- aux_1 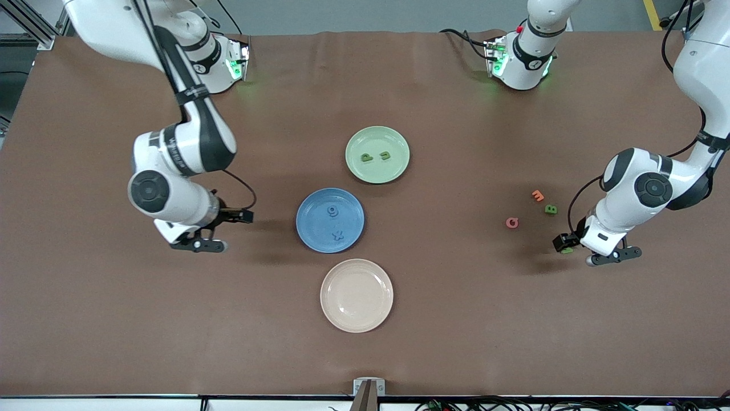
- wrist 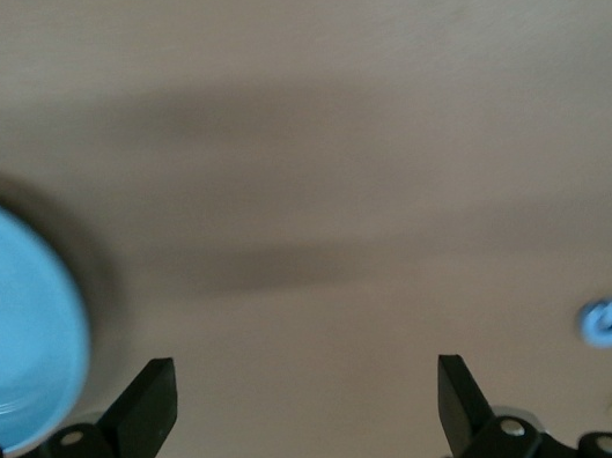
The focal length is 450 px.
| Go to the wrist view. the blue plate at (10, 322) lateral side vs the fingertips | left |
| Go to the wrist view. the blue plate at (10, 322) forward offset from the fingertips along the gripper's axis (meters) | 0.12 |
